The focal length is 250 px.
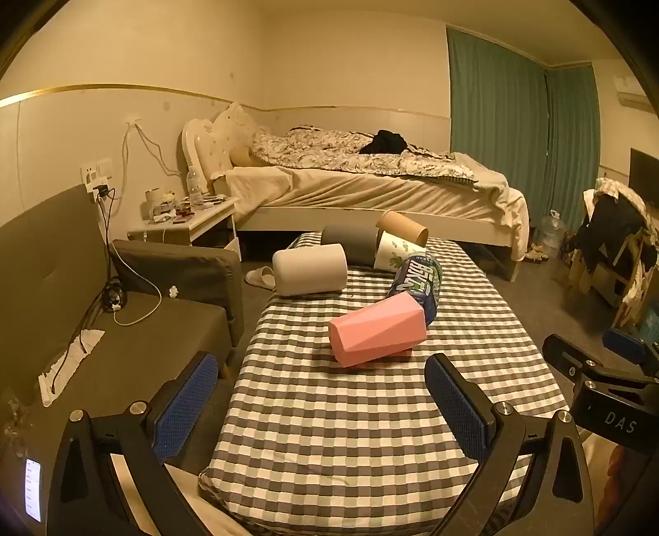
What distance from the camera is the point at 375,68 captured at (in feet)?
6.387

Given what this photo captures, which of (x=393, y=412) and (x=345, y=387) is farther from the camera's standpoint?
(x=345, y=387)

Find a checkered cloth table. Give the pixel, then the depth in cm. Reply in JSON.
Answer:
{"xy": [330, 433], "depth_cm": 19.5}

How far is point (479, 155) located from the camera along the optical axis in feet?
7.382

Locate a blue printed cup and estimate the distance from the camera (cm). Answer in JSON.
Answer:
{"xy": [418, 283], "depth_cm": 28.9}

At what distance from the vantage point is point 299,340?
11.77 inches

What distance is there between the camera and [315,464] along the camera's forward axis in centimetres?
16.9

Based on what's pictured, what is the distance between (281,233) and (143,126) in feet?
3.611

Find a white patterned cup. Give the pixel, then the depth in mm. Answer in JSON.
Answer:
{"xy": [393, 251], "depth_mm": 405}

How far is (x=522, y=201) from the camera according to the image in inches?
43.93

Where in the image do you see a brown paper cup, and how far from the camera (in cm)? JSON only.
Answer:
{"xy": [402, 229], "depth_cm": 45.3}

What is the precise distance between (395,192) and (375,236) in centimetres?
95.2

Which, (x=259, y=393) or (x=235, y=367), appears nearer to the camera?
(x=259, y=393)

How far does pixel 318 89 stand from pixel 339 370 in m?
2.868

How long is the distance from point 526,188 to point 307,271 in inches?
136.85

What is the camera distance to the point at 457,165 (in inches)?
45.89

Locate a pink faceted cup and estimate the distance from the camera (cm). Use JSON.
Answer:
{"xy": [377, 332], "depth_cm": 24.3}

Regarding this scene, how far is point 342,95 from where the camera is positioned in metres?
2.160

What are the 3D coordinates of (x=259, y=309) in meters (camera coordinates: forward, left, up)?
(1.179, 0.290, -0.128)

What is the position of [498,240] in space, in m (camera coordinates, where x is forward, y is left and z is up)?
(1.245, -1.085, 0.254)

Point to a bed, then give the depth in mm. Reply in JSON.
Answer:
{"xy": [371, 182], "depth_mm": 1233}

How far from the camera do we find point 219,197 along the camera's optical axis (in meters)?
1.154

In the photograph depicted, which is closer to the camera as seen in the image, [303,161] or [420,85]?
[303,161]
